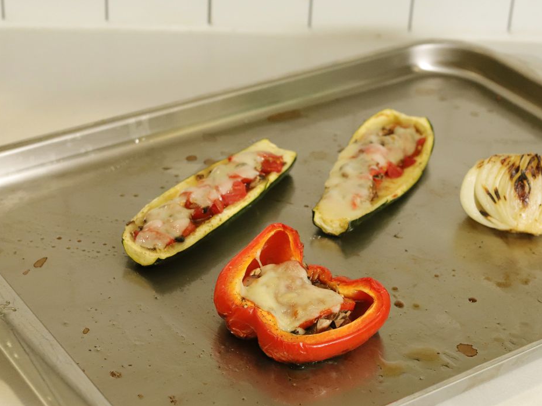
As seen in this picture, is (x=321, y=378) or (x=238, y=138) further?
(x=238, y=138)

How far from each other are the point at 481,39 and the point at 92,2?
0.66 m

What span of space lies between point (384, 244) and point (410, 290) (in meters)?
0.09

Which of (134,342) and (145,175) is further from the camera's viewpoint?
(145,175)

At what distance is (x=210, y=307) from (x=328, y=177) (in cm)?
30

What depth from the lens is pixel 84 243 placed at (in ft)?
3.55

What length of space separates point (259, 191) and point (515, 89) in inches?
19.6

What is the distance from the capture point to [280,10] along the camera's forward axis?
161 cm

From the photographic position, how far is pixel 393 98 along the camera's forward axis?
1.42m

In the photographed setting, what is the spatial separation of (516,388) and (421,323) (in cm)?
12

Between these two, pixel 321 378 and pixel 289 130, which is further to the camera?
pixel 289 130

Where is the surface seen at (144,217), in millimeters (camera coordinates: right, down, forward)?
(-145, 17, 1096)

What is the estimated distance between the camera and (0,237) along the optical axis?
109 centimetres

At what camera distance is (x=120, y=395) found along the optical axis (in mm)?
876

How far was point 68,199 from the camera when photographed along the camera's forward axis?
1158 millimetres

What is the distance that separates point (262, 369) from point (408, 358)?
0.14 metres

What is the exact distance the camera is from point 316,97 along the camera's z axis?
4.60 ft

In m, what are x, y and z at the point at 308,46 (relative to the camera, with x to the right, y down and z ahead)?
(0.06, -0.27, 1.61)

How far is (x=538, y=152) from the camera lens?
131 cm

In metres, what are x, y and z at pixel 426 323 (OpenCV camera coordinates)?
(0.16, 0.12, 0.98)

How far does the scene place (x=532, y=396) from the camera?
3.01 ft
